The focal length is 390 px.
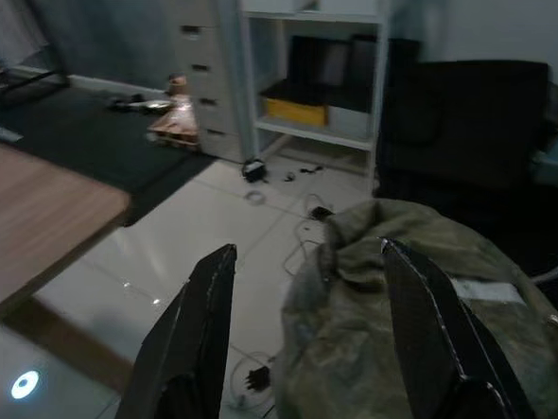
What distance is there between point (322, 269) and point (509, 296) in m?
0.287

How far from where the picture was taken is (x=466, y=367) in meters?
0.069

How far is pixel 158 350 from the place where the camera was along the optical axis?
0.072 m

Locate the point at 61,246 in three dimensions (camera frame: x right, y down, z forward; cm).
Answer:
(-23.9, 4.0, 42.7)

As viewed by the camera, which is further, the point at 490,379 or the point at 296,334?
the point at 296,334

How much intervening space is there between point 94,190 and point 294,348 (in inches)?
15.75

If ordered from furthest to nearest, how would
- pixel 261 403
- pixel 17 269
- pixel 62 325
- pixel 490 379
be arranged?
1. pixel 261 403
2. pixel 62 325
3. pixel 17 269
4. pixel 490 379

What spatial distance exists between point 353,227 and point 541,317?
30.7 centimetres

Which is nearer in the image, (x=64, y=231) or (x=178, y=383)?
(x=178, y=383)

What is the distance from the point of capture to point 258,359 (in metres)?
1.070

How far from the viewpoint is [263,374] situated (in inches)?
40.55

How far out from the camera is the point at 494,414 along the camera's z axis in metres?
0.064

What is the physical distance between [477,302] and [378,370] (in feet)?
0.563

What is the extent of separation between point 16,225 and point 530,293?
72.2 cm

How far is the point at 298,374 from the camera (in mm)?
630

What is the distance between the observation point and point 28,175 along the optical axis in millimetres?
552

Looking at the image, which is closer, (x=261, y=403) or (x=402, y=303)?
(x=402, y=303)

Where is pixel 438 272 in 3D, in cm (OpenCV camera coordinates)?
(3.7, 1.5, 9.0)

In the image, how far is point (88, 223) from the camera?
447mm

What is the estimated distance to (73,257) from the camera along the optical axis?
435mm

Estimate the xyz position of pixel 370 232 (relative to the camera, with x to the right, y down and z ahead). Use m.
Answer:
(0.154, 0.039, 0.664)

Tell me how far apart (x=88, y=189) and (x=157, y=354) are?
48.5cm

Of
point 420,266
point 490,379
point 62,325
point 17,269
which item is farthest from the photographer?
point 62,325
